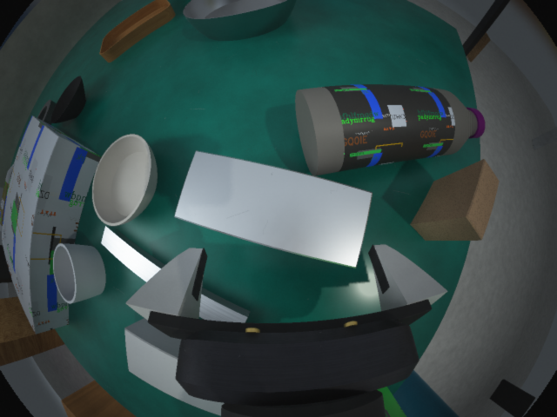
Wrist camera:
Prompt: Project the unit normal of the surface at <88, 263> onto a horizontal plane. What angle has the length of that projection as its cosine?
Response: 3 degrees

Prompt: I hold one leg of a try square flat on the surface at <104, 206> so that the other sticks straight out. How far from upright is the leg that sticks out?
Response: 66 degrees

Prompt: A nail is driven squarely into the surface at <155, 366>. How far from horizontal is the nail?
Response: 90 degrees

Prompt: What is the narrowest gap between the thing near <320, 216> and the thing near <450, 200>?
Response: 0.05m

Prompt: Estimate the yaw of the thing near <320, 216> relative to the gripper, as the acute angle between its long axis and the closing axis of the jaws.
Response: 16 degrees

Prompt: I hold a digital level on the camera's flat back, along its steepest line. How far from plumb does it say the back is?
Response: 82 degrees

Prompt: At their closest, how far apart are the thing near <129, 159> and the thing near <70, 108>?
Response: 0.17m

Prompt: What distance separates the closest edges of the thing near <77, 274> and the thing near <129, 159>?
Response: 0.05m

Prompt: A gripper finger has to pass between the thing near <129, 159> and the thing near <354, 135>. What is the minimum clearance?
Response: 0.11m

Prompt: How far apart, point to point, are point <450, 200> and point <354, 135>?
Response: 0.08m

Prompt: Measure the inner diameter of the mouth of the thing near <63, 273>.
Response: 0.05m

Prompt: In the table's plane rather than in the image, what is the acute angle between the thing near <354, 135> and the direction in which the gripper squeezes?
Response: 11 degrees

